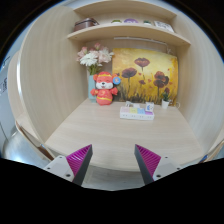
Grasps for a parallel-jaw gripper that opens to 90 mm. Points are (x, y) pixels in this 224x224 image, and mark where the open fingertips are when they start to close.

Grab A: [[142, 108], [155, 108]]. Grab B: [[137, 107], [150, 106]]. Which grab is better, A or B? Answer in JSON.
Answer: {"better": "A", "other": "slips"}

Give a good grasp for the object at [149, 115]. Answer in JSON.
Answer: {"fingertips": [[142, 107], [156, 110]]}

